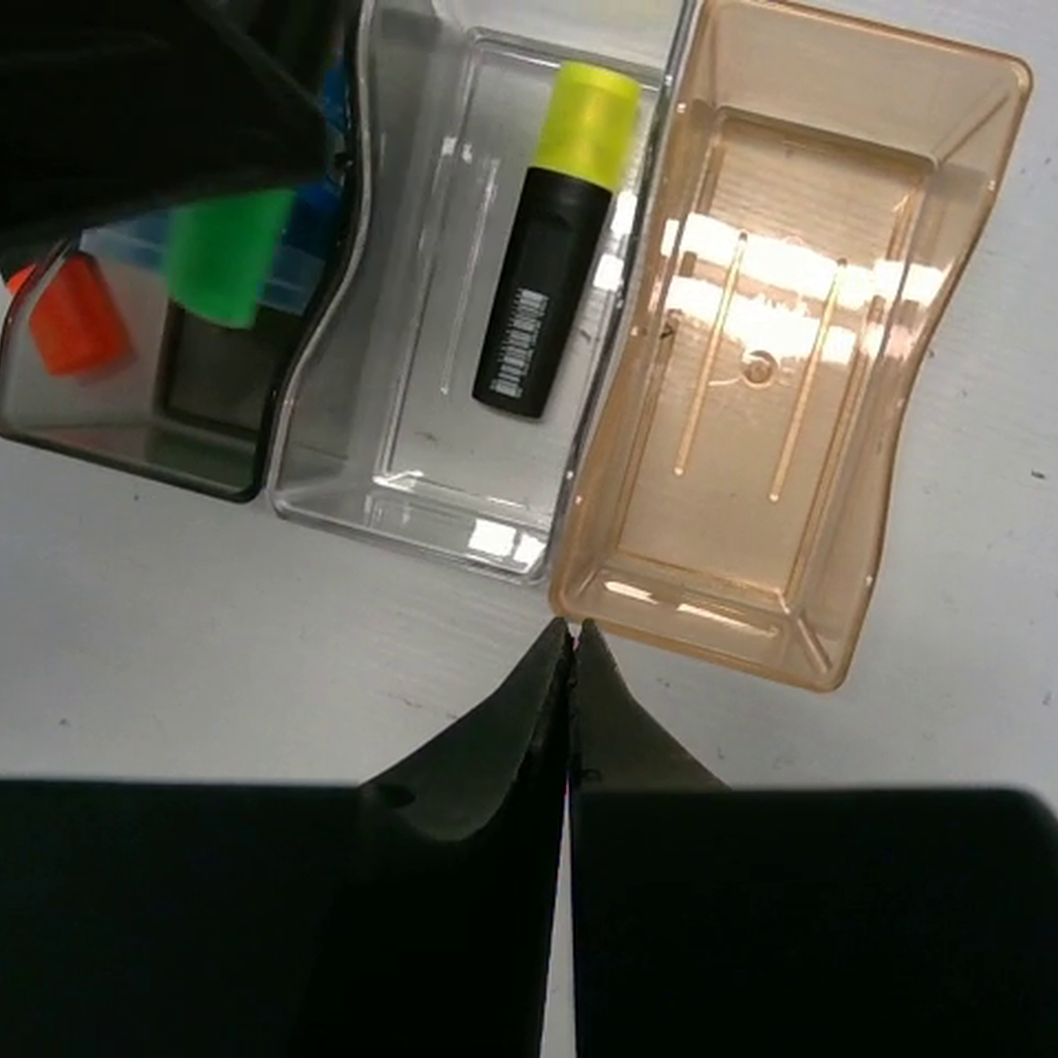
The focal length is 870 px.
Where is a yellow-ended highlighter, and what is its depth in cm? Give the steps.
Position in the image: (587, 137)
Endpoints: (502, 410), (606, 71)
Apparent size = sqrt((606 - 502)^2 + (410 - 71)^2) = 355 px
Real size ≈ 10.4 cm
Depth = focal length * real size / apparent size = 870 * 10.4 / 355 = 25.5 cm
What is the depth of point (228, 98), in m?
0.151
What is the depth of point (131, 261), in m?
0.227
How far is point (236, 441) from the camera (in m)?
0.297
